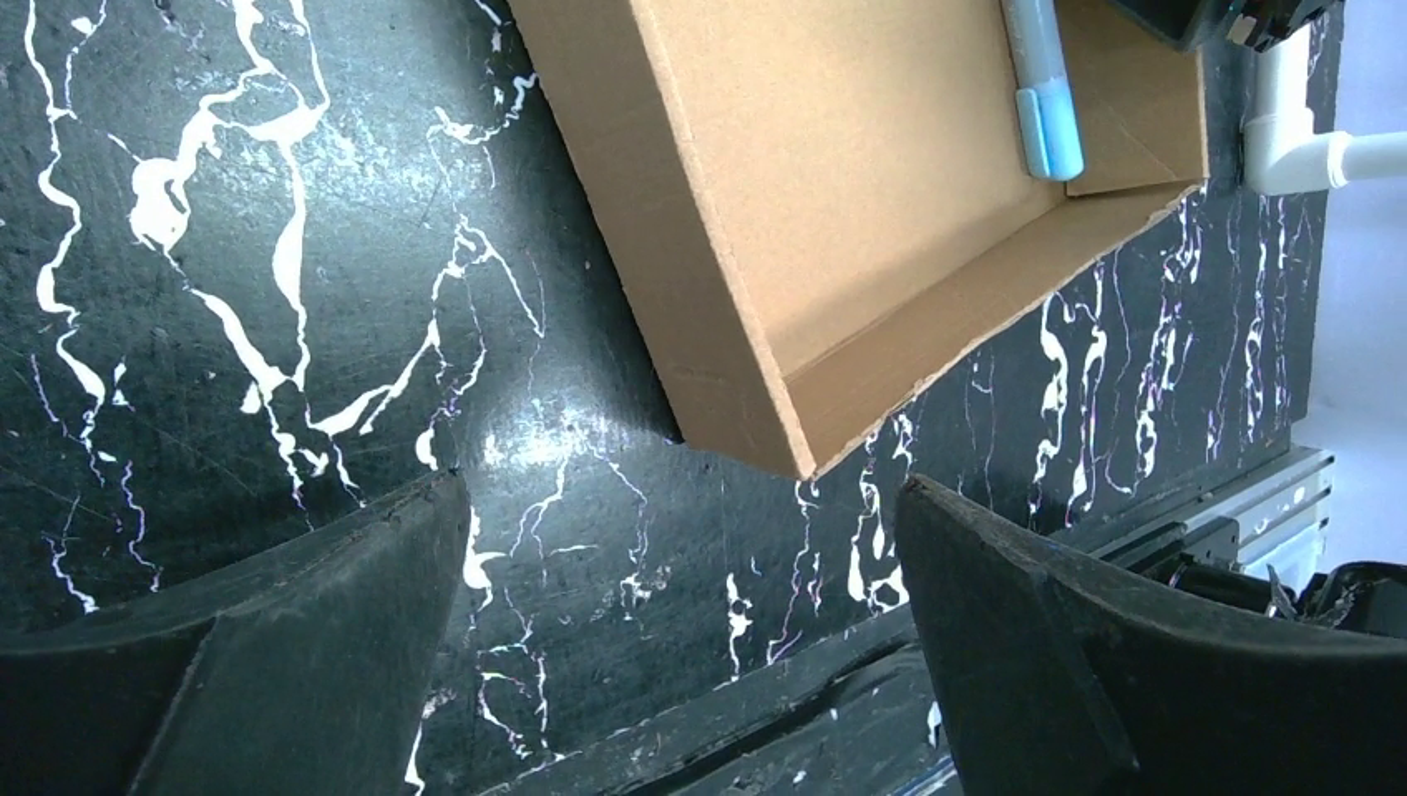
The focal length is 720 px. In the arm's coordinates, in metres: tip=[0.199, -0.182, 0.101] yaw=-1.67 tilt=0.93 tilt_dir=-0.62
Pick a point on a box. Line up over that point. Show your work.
Box: at (837, 232)
Spot straight below the gripper: (525, 437)
Gap right in the picture ~ 0.125 m
Gap up in the picture ~ 0.071 m
Picture right, in the arm's axes = (cos(yaw), sin(yaw)) = (cos(-1.67), sin(-1.67)) = (-0.099, -0.995)
Picture up, in the arm's axes = (-sin(yaw), cos(yaw)) = (0.995, -0.099)
Move = gap right * picture right + gap up * picture up = 0.125 * (-0.099, -0.995) + 0.071 * (0.995, -0.099) = (0.058, -0.131) m
New position = tip + move = (0.199, -0.182) + (0.058, -0.131) = (0.257, -0.313) m
Length of the move = sqrt(0.058**2 + (-0.131)**2) = 0.143 m
Lined up already (within 0.02 m)? 0.143 >= 0.02, so no
